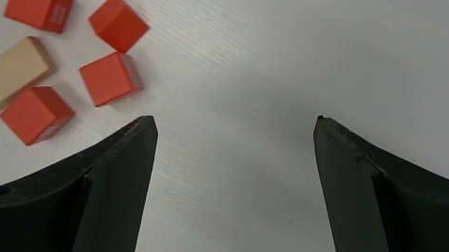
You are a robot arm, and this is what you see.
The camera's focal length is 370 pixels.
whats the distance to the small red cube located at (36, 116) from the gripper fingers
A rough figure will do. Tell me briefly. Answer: About 17 centimetres.
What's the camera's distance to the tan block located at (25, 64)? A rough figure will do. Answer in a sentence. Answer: It's roughly 27 centimetres from the lens.
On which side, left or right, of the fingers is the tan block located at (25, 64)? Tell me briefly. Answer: Should be left.
